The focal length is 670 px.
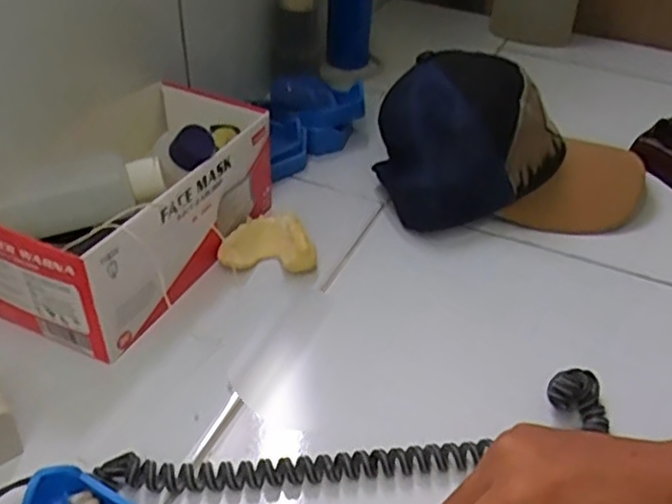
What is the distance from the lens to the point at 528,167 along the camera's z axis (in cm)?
53.5

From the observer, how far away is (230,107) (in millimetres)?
516

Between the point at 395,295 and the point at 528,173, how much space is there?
146 millimetres

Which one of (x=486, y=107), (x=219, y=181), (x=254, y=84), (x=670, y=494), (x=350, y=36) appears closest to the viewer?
(x=670, y=494)

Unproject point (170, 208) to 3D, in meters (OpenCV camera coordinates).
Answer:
(-0.104, -0.028, 0.423)

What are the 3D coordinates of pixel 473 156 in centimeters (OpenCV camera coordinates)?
(10.6, -7.4, 51.2)

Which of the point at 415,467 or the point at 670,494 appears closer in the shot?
the point at 670,494

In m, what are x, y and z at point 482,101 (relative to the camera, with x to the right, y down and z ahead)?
(0.115, -0.118, 0.520)

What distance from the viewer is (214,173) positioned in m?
0.46

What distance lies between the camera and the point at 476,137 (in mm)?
511

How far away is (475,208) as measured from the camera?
524 millimetres

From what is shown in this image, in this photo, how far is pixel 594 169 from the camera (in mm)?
619

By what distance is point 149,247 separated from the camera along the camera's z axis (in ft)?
1.30

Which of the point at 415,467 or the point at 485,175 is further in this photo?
the point at 485,175

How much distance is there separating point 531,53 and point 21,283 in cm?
70.7

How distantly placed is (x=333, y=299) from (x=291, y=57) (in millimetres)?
283

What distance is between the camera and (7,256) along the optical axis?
393 mm

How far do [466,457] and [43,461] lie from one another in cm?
23.0

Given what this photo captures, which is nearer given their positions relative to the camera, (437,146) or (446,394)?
(437,146)

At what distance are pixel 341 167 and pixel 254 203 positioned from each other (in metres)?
0.12

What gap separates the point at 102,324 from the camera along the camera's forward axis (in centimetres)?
40.0

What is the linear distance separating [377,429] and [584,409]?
0.752ft

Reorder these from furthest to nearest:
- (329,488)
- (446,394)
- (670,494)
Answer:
(446,394) → (329,488) → (670,494)
